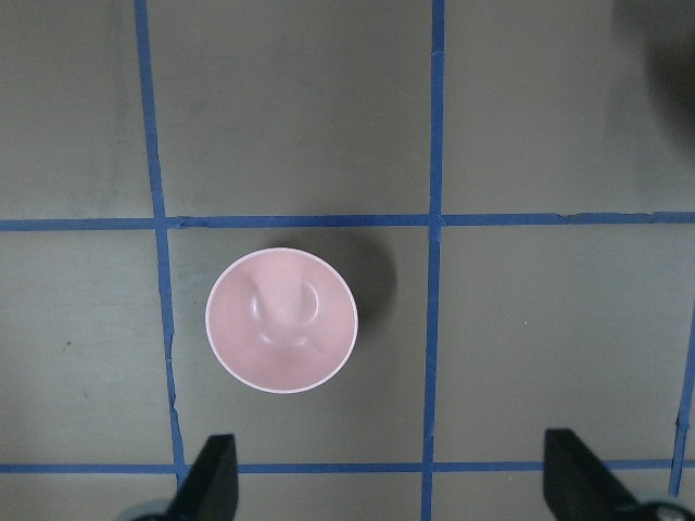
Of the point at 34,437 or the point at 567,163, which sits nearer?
the point at 567,163

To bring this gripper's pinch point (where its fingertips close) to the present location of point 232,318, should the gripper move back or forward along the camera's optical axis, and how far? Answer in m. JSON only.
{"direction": "forward", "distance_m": 0.261}

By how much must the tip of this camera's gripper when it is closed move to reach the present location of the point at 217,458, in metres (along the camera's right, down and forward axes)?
(-0.046, -0.007, -0.031)

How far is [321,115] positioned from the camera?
16.22 inches

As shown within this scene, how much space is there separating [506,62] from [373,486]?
39.9cm

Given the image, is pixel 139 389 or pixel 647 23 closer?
pixel 647 23

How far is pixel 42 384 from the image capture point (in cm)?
46.4

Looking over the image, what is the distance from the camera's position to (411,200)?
1.400ft

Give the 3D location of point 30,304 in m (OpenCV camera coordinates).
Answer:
(-0.283, 0.038, 0.447)

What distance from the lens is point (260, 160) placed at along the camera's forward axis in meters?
0.42

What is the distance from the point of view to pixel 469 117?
1.351ft

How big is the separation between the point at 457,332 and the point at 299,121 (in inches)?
9.03

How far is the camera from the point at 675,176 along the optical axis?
1.381 ft

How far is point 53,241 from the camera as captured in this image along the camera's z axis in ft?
1.43

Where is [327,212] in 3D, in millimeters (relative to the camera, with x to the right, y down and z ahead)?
(-18, -43, 430)

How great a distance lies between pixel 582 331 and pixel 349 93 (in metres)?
0.29

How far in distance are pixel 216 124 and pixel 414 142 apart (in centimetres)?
16.3

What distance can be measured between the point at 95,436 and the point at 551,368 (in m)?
0.43

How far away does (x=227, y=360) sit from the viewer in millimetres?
404

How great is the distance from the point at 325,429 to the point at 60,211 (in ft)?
1.00

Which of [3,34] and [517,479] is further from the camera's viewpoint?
[517,479]

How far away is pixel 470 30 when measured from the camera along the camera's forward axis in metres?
0.40

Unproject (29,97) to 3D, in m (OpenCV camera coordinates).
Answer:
(-0.261, -0.135, 0.410)

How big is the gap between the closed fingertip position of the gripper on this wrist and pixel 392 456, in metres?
0.34

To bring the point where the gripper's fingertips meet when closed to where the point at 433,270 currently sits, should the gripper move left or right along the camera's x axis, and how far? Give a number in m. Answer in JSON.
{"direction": "right", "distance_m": 0.062}
